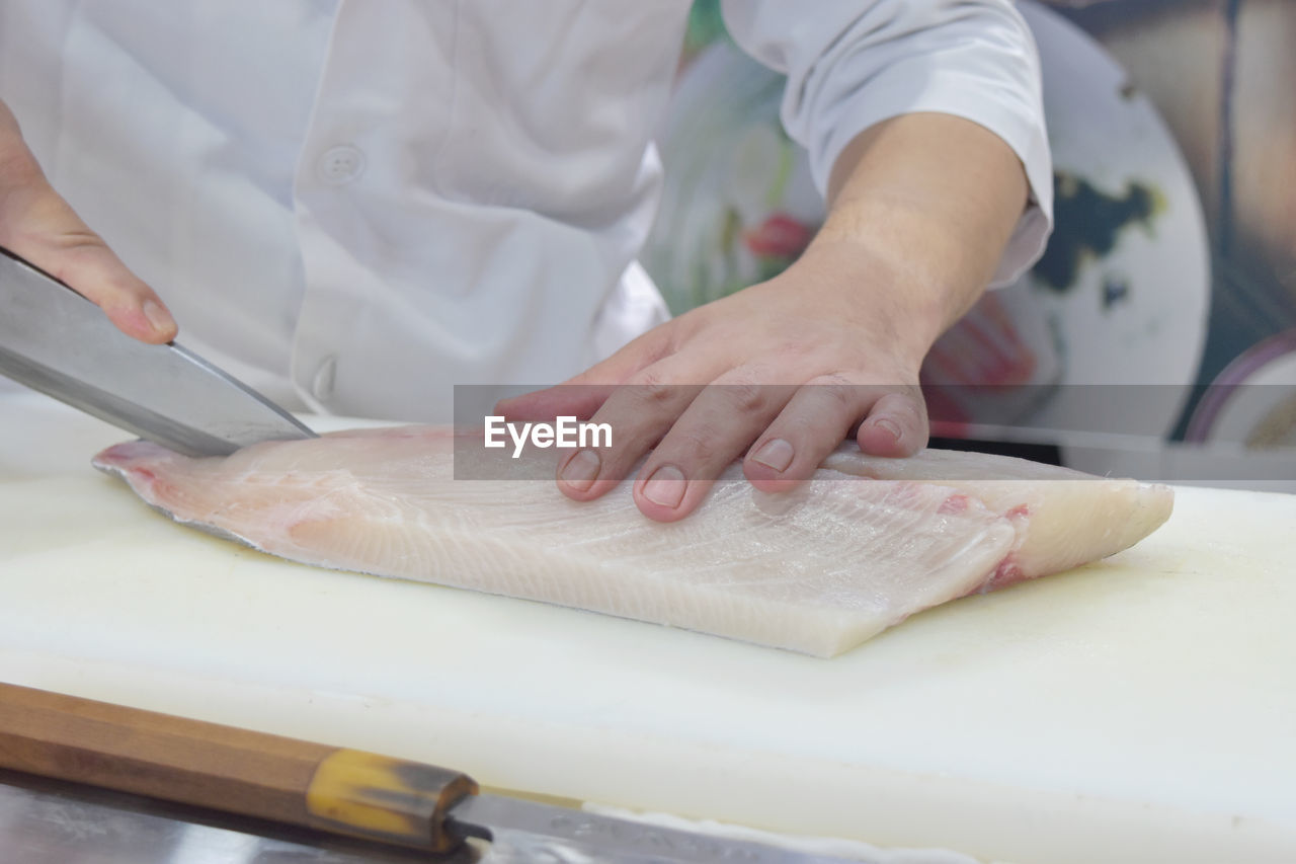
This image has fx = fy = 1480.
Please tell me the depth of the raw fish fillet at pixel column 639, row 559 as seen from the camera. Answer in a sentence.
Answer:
Looking through the camera, the raw fish fillet at pixel column 639, row 559 is about 56.4 centimeters away.
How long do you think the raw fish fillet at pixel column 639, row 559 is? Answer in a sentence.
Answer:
The longest side of the raw fish fillet at pixel column 639, row 559 is approximately 41.0 centimeters.
